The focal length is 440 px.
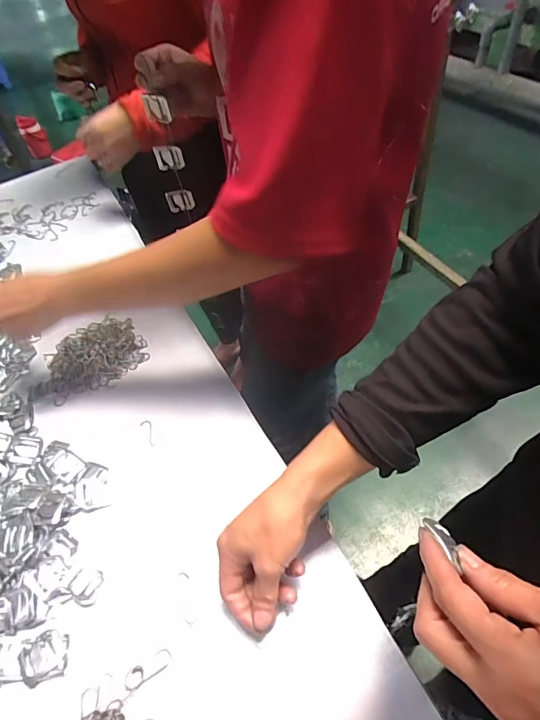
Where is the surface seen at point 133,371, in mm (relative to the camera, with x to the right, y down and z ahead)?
(-174, 14, 564)

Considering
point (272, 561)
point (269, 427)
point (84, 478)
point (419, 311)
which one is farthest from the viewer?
point (419, 311)

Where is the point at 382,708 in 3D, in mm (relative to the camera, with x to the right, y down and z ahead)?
(84, 260, 331)

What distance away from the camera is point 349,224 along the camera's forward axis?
39.7 centimetres

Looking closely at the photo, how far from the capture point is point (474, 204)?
6.633 ft

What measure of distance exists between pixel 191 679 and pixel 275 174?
1.305 ft

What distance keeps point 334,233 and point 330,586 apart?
30.9 cm

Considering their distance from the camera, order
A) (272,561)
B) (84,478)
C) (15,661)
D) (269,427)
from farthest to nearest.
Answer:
(269,427) → (84,478) → (15,661) → (272,561)

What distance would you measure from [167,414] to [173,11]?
0.58 m

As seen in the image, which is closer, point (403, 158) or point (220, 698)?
point (220, 698)

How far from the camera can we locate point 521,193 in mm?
2037

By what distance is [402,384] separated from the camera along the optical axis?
1.062 feet

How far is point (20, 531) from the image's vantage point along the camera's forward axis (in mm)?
420

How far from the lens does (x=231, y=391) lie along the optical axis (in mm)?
528

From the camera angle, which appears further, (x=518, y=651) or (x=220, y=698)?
(x=220, y=698)

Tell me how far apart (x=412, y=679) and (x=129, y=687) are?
0.732ft

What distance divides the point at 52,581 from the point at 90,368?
24.4cm

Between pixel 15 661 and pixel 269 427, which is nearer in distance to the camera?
pixel 15 661

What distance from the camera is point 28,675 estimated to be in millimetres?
362

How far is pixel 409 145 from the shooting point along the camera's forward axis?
496 mm

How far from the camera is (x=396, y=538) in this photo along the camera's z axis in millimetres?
1142

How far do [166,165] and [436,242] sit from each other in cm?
156.2

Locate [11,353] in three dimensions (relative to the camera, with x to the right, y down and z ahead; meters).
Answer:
(-0.342, -0.009, 0.586)
